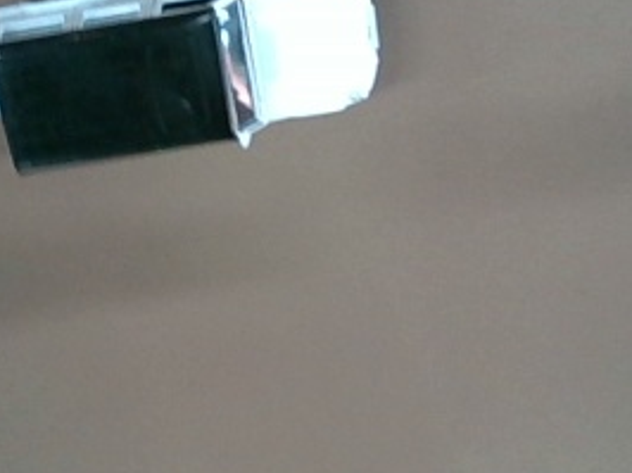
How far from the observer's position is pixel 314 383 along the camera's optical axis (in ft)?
1.263

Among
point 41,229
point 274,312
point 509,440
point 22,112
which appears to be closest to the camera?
point 22,112

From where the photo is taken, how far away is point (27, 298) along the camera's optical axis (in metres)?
0.356

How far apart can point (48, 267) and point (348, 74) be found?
0.140 meters

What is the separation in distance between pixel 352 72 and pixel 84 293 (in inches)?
5.47

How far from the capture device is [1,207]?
13.36 inches

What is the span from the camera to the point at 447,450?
15.95 inches

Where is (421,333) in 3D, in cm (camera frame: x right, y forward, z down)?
(4.2, 38.0, 3.9)

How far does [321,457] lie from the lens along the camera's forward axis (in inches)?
15.79

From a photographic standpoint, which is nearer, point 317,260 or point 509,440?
point 317,260

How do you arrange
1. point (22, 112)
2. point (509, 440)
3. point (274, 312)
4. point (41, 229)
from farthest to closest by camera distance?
point (509, 440)
point (274, 312)
point (41, 229)
point (22, 112)

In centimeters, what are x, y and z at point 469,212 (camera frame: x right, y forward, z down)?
(5.8, 35.8, -1.0)

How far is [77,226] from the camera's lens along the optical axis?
1.134 ft

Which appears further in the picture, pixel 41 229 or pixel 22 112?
pixel 41 229

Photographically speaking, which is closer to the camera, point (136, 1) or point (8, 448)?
point (136, 1)

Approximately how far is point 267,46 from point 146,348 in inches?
5.56

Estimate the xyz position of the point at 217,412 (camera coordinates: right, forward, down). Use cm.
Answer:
(-4.2, 38.6, 7.2)

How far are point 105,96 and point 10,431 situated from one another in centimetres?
17.1

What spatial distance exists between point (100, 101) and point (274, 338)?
0.134m

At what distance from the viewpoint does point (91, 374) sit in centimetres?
37.3

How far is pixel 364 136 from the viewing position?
13.46 inches

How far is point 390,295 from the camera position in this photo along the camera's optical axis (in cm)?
37.1

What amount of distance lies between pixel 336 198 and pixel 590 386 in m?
0.140
